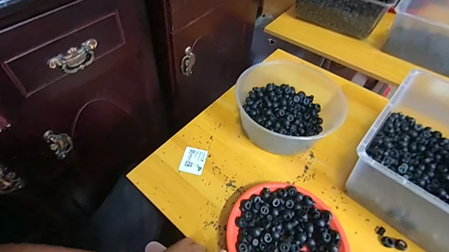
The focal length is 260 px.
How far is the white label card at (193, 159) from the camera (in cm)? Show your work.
Endpoints: (197, 148), (189, 173)
Actual size ≈ 5.8 cm
Size in the image = √((197 − 189)² + (173 − 148)²) = 26 px
Depth = focal length × actual size / size in the image = 260 × 5.8 / 26 = 58.0 cm
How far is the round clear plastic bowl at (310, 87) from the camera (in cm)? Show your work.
Endpoints: (236, 105), (347, 105)
Actual size ≈ 26.4 cm
Size in the image = 347 − 236 = 111 px
Depth = focal length × actual size / size in the image = 260 × 26.4 / 111 = 61.8 cm
